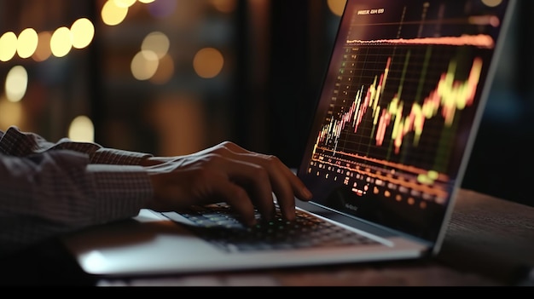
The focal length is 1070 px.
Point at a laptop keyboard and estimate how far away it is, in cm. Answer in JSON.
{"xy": [267, 231], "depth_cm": 109.2}
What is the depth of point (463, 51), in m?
1.07
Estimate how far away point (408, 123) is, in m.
1.12
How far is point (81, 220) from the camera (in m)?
1.06
